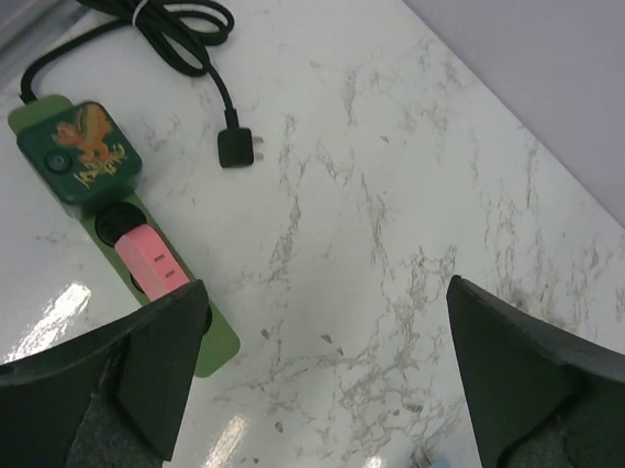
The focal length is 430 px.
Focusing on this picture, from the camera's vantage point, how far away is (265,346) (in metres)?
0.399

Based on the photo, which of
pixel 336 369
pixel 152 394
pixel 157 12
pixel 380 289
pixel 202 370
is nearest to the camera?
pixel 152 394

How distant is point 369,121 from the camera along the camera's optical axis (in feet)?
1.577

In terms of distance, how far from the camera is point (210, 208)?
39.8 centimetres

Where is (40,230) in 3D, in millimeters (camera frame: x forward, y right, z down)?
(344, -214, -3)

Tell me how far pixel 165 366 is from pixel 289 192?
0.326m

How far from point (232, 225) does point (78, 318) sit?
5.73 inches

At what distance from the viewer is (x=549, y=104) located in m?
0.535

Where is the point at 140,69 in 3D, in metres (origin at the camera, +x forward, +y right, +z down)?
(0.391, -0.154, -0.147)

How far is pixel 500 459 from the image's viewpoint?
0.102 meters

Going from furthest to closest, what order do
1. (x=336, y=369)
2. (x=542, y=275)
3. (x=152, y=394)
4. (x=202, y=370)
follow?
(x=542, y=275) → (x=336, y=369) → (x=202, y=370) → (x=152, y=394)

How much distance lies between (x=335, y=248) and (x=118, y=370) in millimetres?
357

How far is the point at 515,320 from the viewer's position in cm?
10.2

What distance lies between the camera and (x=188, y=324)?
0.132 metres

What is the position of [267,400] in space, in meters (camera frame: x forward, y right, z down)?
(0.393, -0.041, 0.152)

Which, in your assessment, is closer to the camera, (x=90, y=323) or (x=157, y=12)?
(x=90, y=323)

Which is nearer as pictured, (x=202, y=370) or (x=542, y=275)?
(x=202, y=370)

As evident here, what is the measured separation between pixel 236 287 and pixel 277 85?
208mm

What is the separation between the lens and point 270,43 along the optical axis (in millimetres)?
446

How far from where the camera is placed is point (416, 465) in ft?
1.448

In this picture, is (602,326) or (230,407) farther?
(602,326)

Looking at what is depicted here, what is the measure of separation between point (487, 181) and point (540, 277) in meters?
0.147

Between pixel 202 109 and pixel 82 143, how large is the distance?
0.481 feet
